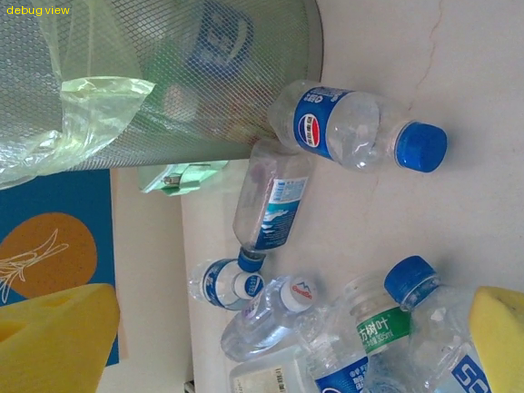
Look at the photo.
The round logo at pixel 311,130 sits 275 mm from the camera.
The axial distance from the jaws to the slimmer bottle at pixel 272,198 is 231 mm.
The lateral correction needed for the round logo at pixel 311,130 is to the right.
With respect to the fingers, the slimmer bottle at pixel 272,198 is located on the left.
